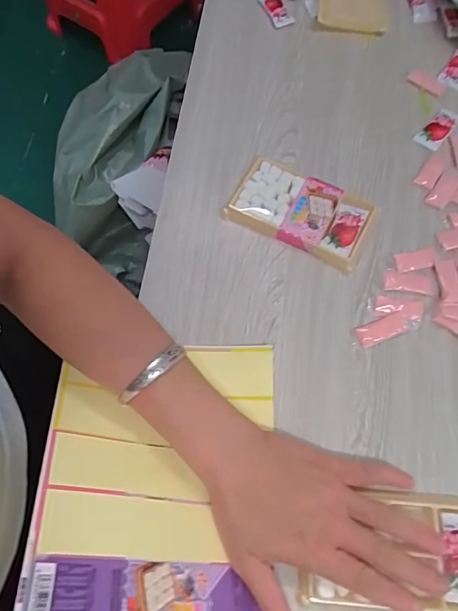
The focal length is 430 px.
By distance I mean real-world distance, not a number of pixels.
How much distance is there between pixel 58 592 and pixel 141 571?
51 millimetres

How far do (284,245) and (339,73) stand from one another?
0.256 metres

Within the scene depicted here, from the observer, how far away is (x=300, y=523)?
286 millimetres

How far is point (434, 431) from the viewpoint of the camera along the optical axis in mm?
354

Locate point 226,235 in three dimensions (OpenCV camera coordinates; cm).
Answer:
(-0.3, -6.8, 41.7)

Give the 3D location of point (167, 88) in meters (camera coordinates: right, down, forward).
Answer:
(-0.152, -0.535, 1.057)

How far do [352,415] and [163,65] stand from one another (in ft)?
3.503

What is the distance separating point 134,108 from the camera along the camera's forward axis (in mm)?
1002

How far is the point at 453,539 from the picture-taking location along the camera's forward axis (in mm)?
309

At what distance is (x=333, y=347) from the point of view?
37.6cm

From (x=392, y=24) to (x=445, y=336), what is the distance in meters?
0.425

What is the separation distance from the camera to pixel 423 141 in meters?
0.466

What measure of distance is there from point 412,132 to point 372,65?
112 mm

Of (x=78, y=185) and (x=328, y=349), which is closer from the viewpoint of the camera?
(x=328, y=349)

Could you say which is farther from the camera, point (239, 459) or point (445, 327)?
point (445, 327)

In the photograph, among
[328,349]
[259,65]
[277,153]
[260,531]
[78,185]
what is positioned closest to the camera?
[260,531]

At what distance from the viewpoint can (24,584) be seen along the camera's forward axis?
23.3cm

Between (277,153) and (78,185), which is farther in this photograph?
(78,185)

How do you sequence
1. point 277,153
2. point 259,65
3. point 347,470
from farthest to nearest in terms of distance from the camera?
point 259,65 → point 277,153 → point 347,470

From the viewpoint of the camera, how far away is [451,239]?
41.5 centimetres

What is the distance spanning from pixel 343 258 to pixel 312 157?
0.129 metres

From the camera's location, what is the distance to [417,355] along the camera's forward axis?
37.1 cm

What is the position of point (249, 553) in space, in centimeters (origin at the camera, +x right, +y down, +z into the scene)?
(1.4, 16.9, 29.1)
